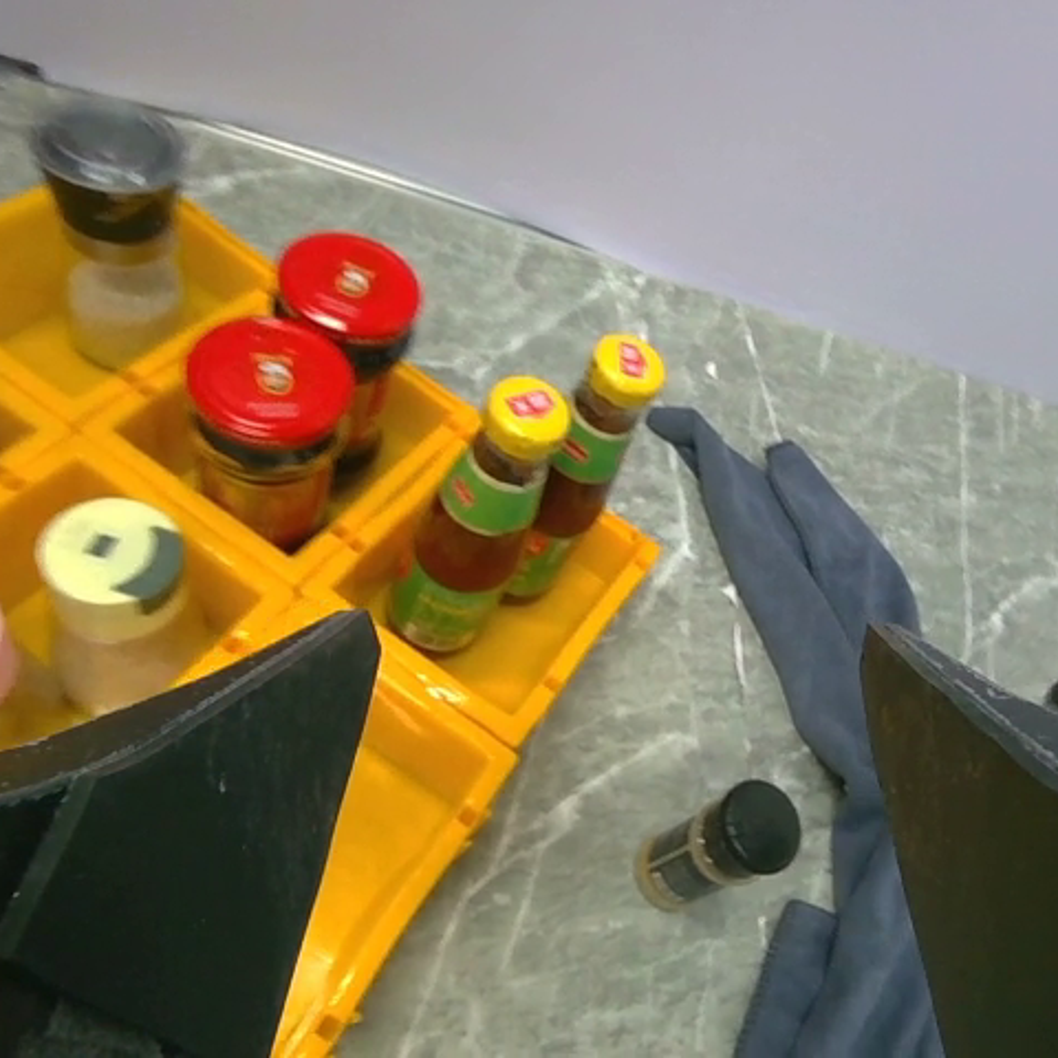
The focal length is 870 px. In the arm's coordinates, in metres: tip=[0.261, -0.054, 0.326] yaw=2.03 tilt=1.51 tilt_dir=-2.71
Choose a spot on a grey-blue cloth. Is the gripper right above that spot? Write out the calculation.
Grey-blue cloth: at (843, 990)
Where the gripper would land: (386, 908)
Error right in the image ≈ 0.241 m
Error up in the image ≈ -0.007 m
Image right, in the arm's axes = (cos(yaw), sin(yaw)) = (cos(2.03), sin(2.03)) = (-0.443, 0.896)
Image up, in the arm's axes = (-sin(yaw), cos(yaw)) = (-0.896, -0.443)
Move = error right × image right + error up × image up = 0.241 × (-0.443, 0.896) + (-0.007) × (-0.896, -0.443) = (-0.100, 0.219) m
Target = tip + move = (0.261, -0.054) + (-0.100, 0.219) = (0.161, 0.165) m
Length of the move = √((-0.100)² + 0.219²) = 0.241 m
Lined up (within 0.02 m)? 0.241 ≥ 0.02, so no
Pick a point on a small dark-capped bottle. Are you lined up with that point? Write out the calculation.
Small dark-capped bottle: at (746, 836)
Where the gripper would land: (386, 908)
Error right in the image ≈ 0.140 m
Error up in the image ≈ 0.038 m
Image right, in the arm's axes = (cos(yaw), sin(yaw)) = (cos(2.03), sin(2.03)) = (-0.443, 0.896)
Image up, in the arm's axes = (-sin(yaw), cos(yaw)) = (-0.896, -0.443)
Move = error right × image right + error up × image up = 0.140 × (-0.443, 0.896) + 0.038 × (-0.896, -0.443) = (-0.096, 0.109) m
Target = tip + move = (0.261, -0.054) + (-0.096, 0.109) = (0.165, 0.055) m
Length of the move = √((-0.096)² + 0.109²) = 0.145 m
Lined up (within 0.02 m)? 0.145 ≥ 0.02, so no
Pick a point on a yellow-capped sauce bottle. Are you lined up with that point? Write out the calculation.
Yellow-capped sauce bottle: at (622, 380)
Where the gripper would land: (386, 908)
Error right in the image ≈ 0.041 m
Error up in the image ≈ 0.187 m
Image right, in the arm's axes = (cos(yaw), sin(yaw)) = (cos(2.03), sin(2.03)) = (-0.443, 0.896)
Image up, in the arm's axes = (-sin(yaw), cos(yaw)) = (-0.896, -0.443)
Move = error right × image right + error up × image up = 0.041 × (-0.443, 0.896) + 0.187 × (-0.896, -0.443) = (-0.186, -0.046) m
Target = tip + move = (0.261, -0.054) + (-0.186, -0.046) = (0.075, -0.100) m
Length of the move = √((-0.186)² + (-0.046)²) = 0.192 m
Lined up (within 0.02 m)? 0.192 ≥ 0.02, so no
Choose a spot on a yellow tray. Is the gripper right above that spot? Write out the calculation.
Yellow tray: at (9, 254)
Where the gripper would land: (386, 908)
Error right in the image ≈ -0.237 m
Error up in the image ≈ 0.286 m
Image right, in the arm's axes = (cos(yaw), sin(yaw)) = (cos(2.03), sin(2.03)) = (-0.443, 0.896)
Image up, in the arm's axes = (-sin(yaw), cos(yaw)) = (-0.896, -0.443)
Move = error right × image right + error up × image up = -0.237 × (-0.443, 0.896) + 0.286 × (-0.896, -0.443) = (-0.151, -0.339) m
Target = tip + move = (0.261, -0.054) + (-0.151, -0.339) = (0.110, -0.393) m
Length of the move = √((-0.151)² + (-0.339)²) = 0.371 m
Lined up (within 0.02 m)? 0.371 ≥ 0.02, so no
